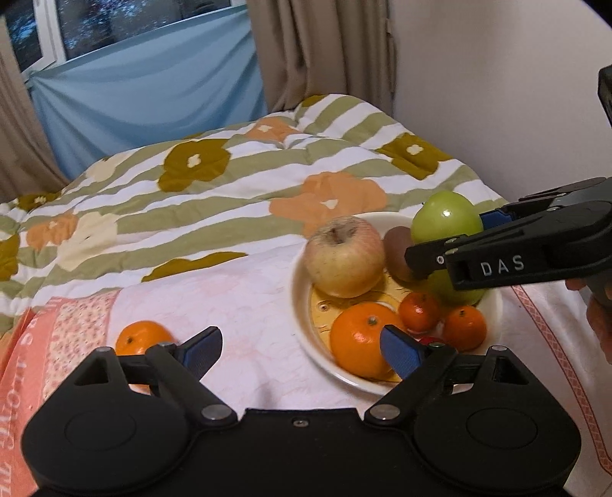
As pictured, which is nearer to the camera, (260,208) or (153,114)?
(260,208)

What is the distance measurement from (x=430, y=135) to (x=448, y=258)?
1.206m

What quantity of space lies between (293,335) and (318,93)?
1.101 m

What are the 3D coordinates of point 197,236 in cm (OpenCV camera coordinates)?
(-23.7, -6.6, 62.2)

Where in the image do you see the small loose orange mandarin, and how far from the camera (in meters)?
(140, 337), 0.203 meters

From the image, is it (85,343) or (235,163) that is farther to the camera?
(235,163)

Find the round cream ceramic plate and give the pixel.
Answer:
(493, 306)

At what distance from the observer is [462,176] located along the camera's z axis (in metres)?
0.628

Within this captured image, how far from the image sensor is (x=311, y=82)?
97.2 centimetres

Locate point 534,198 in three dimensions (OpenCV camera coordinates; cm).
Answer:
(16.3, -4.6, 14.5)

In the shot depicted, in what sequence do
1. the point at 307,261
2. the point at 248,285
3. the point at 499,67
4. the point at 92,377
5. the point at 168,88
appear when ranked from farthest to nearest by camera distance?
the point at 168,88
the point at 499,67
the point at 248,285
the point at 307,261
the point at 92,377

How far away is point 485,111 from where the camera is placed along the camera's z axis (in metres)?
0.714

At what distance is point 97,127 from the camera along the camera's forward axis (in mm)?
1014

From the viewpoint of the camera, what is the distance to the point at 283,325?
0.834 ft

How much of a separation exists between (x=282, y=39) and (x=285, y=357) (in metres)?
1.158

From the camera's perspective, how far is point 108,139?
42.51 inches

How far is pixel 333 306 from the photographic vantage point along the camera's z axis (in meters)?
0.259

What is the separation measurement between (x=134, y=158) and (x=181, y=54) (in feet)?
1.879

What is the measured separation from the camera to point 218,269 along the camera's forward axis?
12.40 inches
